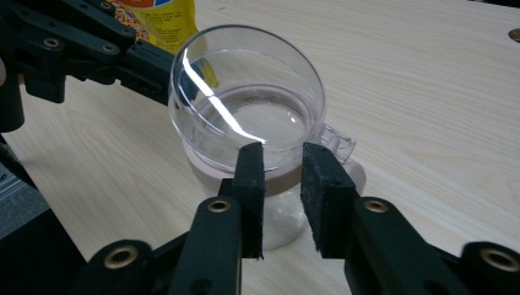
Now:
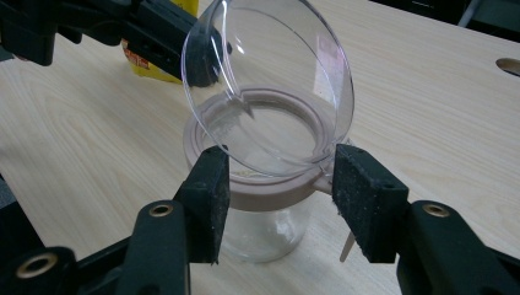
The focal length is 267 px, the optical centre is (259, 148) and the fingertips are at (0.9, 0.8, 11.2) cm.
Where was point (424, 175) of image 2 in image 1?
[430, 156]
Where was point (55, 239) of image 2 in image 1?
[83, 237]
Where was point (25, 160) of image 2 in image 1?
[53, 169]
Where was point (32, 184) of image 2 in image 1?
[61, 191]
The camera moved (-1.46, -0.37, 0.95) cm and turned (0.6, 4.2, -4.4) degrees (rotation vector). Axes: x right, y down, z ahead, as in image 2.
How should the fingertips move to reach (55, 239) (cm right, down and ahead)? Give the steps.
Match in image 1: (83, 237)
Lens distortion: small
Corrected for the turn = (83, 237) rotated by (-0.6, -4.2, 4.4) degrees = (46, 230)
Shift in x = 46 - 55 = -9 px, too small to triangulate
Estimated depth ~ 19.3 cm
Right of the camera ~ -14.9 cm
Down from the camera ~ 6.6 cm
From the fingertips = (right, down, depth) - fingertips = (-14.9, 6.6, 19.3) - (0.9, 0.8, 11.2) = (-15.8, 5.8, 8.1) cm
Between the fingers? no
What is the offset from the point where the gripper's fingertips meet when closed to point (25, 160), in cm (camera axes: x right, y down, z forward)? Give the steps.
Match in image 1: (53, 169)
Lens distortion: small
Corrected for the turn = (53, 169) rotated by (-0.6, -4.2, 4.4) degrees = (19, 156)
Shift in x = 19 - 25 = -6 px, too small to triangulate
Estimated depth ~ 24.0 cm
Right of the camera ~ -21.3 cm
Down from the camera ~ 1.1 cm
From the fingertips = (right, down, depth) - fingertips = (-21.3, 1.1, 24.0) - (0.9, 0.8, 11.2) = (-22.2, 0.3, 12.8) cm
Between the fingers? no
